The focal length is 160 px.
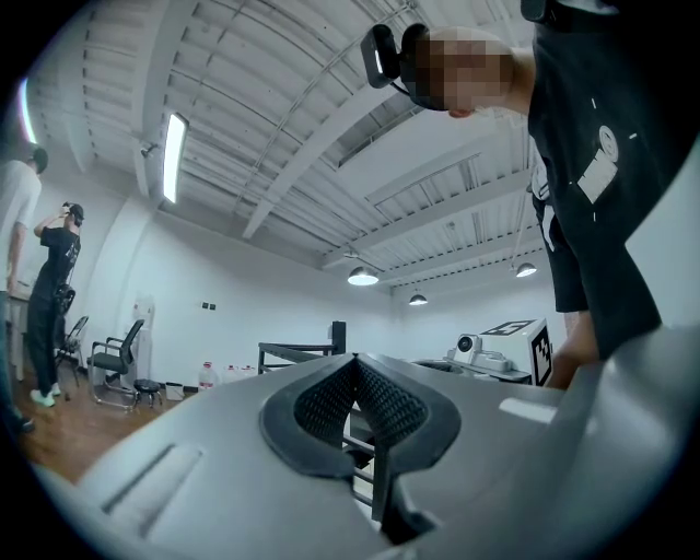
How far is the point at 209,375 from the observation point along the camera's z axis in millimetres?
1458
